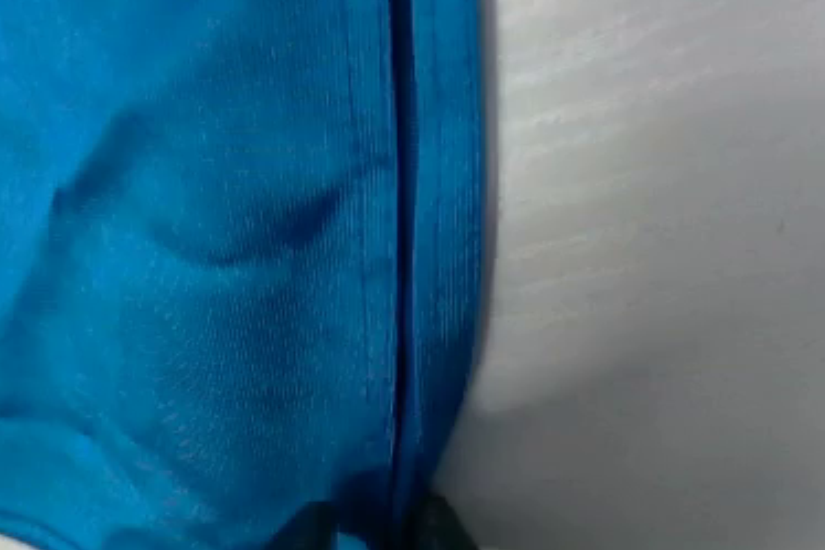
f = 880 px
1. left or right of the jaws: the cloth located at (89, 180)
That's left.
2. Please estimate how far the cloth lies ahead of the gripper tips along its pointing axis.
It's 3.8 cm.
